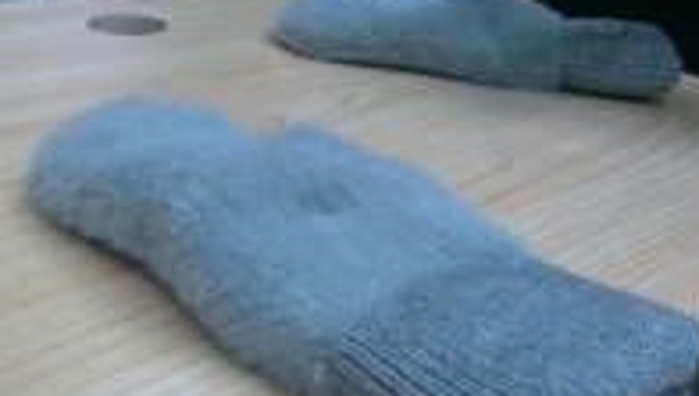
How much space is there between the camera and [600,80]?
0.444m

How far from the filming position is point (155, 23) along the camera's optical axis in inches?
19.20

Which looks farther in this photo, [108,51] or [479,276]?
[108,51]

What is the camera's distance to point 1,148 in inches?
11.85

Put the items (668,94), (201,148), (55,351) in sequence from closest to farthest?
(55,351) < (201,148) < (668,94)

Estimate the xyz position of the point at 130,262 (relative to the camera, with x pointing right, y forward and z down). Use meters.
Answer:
(-0.070, 0.238, 0.020)

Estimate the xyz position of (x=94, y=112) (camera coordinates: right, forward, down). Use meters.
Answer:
(-0.092, 0.272, -0.031)

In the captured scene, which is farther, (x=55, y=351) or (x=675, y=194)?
(x=675, y=194)

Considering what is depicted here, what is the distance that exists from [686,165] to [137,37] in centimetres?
30.1

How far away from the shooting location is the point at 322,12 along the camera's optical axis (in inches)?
17.78

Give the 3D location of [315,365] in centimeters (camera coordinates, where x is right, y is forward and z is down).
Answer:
(-0.8, 18.4, 4.0)

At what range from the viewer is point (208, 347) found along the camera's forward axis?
0.204 m

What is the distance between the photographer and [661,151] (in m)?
0.385

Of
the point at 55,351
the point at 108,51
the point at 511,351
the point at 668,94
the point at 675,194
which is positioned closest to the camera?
the point at 511,351

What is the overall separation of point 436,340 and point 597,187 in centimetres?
18.7

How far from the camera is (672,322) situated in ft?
0.588

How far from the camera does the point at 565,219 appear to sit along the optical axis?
30.7 centimetres

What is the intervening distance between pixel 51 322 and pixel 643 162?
0.275m

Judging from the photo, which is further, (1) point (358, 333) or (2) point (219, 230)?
(2) point (219, 230)

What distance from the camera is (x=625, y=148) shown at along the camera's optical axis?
0.386 metres

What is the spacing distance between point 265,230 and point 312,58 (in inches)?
10.23

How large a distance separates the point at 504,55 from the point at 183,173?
0.262 meters
